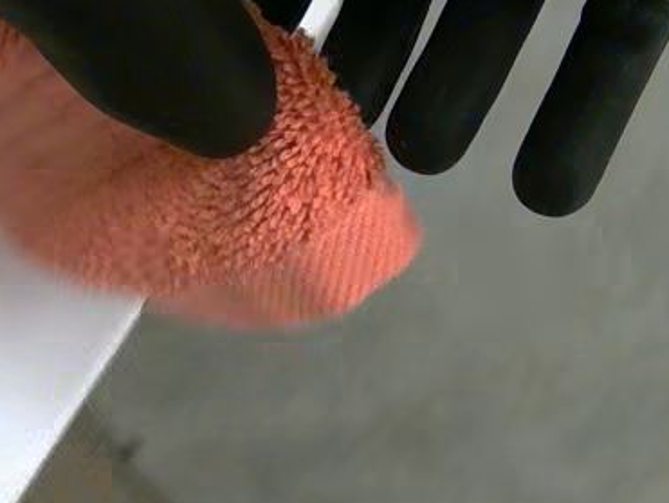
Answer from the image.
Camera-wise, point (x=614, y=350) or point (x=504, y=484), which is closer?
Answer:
point (x=614, y=350)
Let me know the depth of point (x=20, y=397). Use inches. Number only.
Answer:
8.7
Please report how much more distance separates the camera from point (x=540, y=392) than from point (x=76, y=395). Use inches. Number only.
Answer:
24.2
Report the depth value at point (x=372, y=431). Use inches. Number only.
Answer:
38.0
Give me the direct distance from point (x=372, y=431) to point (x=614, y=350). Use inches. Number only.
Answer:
13.3
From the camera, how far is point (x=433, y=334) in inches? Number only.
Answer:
32.9
